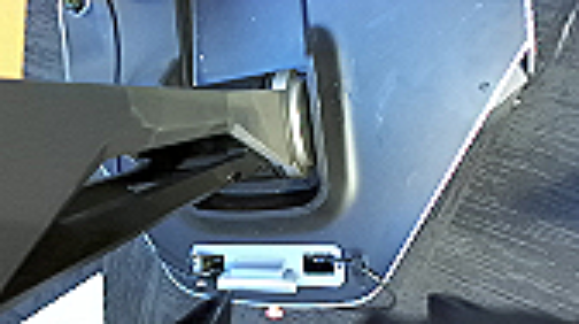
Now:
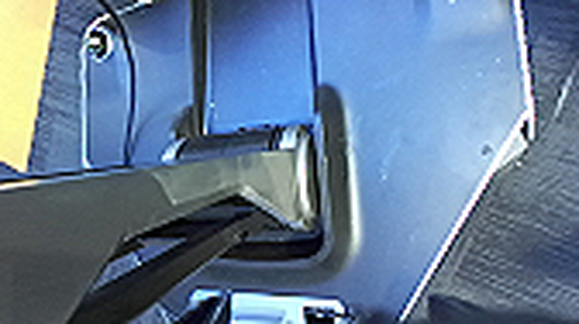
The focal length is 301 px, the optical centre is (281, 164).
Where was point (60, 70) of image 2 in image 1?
[41, 36]
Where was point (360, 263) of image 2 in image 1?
[356, 208]
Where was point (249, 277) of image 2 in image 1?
[248, 228]
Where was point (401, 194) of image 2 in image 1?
[397, 137]
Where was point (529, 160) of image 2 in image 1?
[526, 104]
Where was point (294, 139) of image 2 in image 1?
[285, 81]
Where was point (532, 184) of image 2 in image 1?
[528, 129]
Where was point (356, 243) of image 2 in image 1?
[353, 188]
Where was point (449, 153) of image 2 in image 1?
[446, 91]
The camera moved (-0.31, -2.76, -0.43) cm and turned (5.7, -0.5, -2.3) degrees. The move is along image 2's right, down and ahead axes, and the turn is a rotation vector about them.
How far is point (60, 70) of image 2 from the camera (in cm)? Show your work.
In image 1: (41, 36)
Lens distortion: small
Without the rotation = (41, 36) rotated by (-5.7, 0.5, 2.3) degrees = (59, 62)
Parallax in y = 62 - 70 = -8 px, too small to triangulate
Estimated depth ≈ 94.2 cm
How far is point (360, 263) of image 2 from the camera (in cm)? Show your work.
In image 1: (356, 208)
Lens distortion: small
Without the rotation = (356, 208) rotated by (-5.7, 0.5, 2.3) degrees = (358, 242)
Parallax in y = 242 - 263 = -21 px
Pixels from centre = 242 - 164 = 78 px
Depth = (focal length · move down - pixels from centre · move ahead) / parallax = (301 · (-2.76) - 78 · (-0.43)) / (-21) = (-830.76 - (-33.54)) / (-21) = -797.22 / (-21) = 38.0 cm
